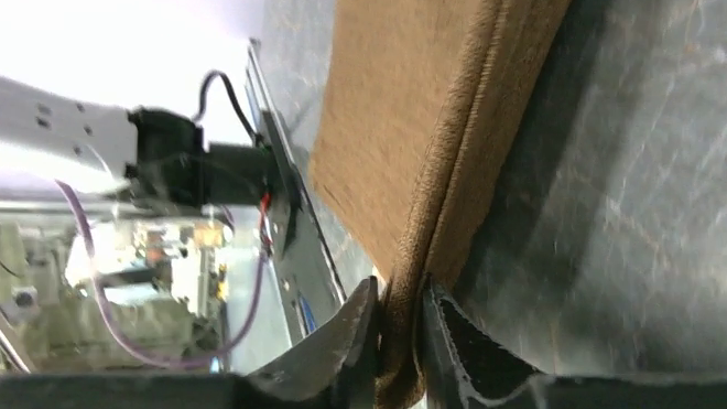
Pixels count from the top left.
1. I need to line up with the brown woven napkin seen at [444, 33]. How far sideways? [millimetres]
My estimate is 17 millimetres to the right.
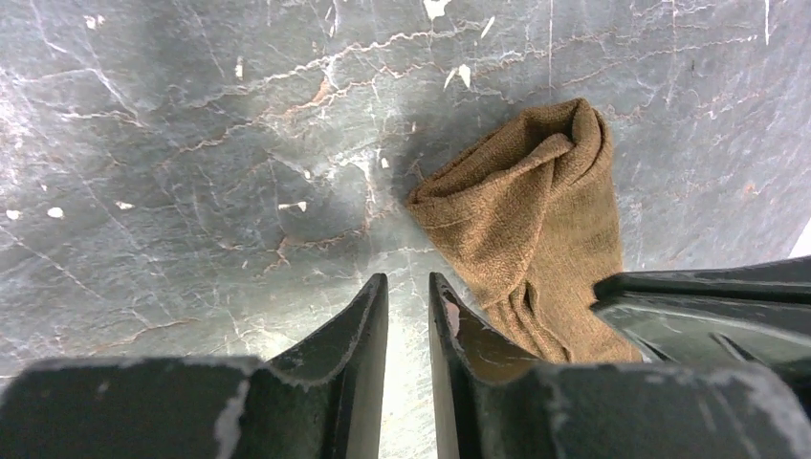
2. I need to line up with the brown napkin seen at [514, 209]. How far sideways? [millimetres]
My estimate is 39 millimetres to the right.
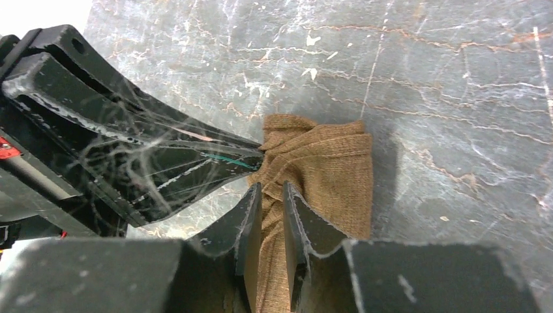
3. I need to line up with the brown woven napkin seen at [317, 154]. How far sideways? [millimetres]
My estimate is 29 millimetres to the right.
